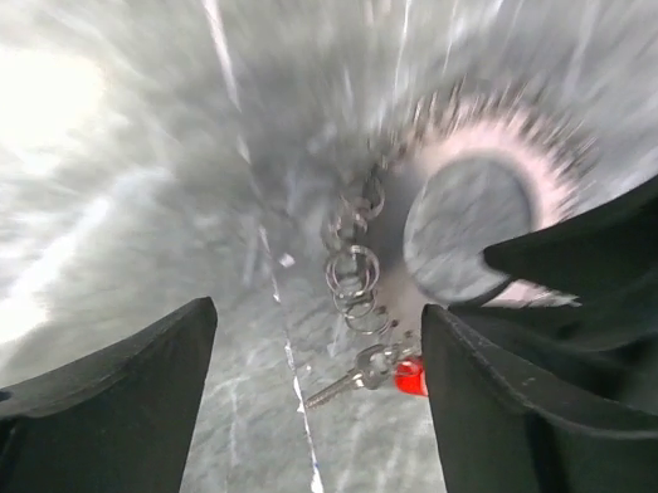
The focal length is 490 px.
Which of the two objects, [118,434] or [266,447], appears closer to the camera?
[118,434]

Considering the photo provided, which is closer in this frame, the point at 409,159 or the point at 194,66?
the point at 194,66

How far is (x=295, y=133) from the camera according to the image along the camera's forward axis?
22.8cm

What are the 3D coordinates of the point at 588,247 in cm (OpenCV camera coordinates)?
(9.8, 0.0, 18.4)

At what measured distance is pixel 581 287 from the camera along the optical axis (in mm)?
202

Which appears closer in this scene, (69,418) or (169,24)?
(69,418)

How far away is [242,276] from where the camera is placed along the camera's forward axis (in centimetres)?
23.7

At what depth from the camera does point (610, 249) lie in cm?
17.9

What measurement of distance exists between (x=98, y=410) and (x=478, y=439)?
0.213ft

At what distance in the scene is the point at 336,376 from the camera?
269mm

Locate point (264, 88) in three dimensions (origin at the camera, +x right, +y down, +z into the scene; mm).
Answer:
(-28, -70, 218)

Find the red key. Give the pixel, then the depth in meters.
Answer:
(409, 377), 0.282 meters

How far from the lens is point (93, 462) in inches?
3.02

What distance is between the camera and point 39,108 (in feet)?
0.632

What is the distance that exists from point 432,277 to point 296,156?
102mm

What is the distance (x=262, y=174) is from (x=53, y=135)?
0.281ft

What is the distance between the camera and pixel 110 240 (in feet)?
0.700

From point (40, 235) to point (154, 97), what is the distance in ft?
0.243
